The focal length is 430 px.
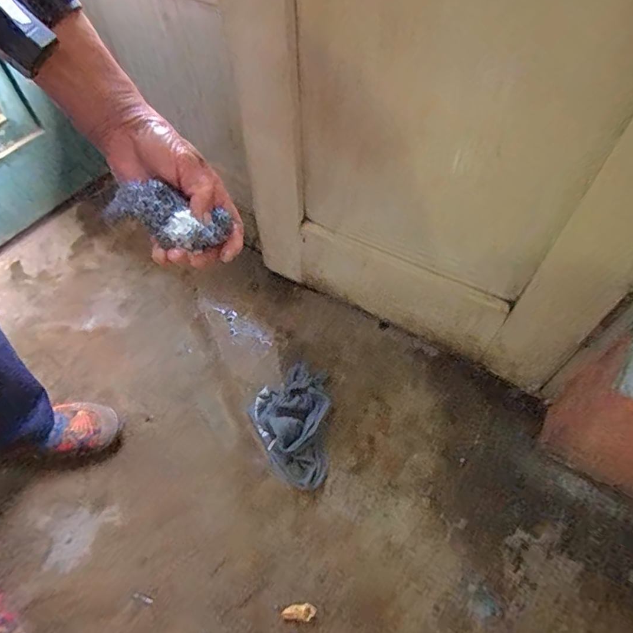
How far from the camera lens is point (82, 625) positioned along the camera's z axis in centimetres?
55.8

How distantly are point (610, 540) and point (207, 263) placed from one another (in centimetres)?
81.3

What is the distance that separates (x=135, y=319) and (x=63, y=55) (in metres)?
0.585

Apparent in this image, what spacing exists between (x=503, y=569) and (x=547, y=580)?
0.187 ft

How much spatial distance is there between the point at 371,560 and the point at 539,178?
0.536 m

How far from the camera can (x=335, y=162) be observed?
2.022 feet

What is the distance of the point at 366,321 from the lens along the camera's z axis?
2.619ft

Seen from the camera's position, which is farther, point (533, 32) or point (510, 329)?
point (510, 329)

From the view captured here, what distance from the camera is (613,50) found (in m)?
0.338

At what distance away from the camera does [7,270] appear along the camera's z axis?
900 mm

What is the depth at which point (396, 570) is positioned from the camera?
587mm

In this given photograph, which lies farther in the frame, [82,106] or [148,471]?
[148,471]

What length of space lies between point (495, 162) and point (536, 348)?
0.952 feet

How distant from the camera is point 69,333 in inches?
31.90

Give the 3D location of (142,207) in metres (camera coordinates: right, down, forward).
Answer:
(-0.127, -0.080, 0.314)

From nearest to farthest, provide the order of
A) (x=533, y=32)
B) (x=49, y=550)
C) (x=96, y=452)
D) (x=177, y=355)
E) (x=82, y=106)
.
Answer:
(x=82, y=106), (x=533, y=32), (x=49, y=550), (x=96, y=452), (x=177, y=355)

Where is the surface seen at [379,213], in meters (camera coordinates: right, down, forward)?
(0.095, -0.154, 0.642)

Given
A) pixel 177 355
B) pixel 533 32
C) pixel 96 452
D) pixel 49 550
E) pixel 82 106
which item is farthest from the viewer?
pixel 177 355

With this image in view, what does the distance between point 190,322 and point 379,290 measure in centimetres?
37.0

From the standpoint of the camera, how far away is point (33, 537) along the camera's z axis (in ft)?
2.004

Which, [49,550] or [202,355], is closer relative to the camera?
[49,550]

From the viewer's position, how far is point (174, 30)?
73.5cm

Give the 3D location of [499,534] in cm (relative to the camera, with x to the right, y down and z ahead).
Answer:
(26.5, 31.5, 61.8)
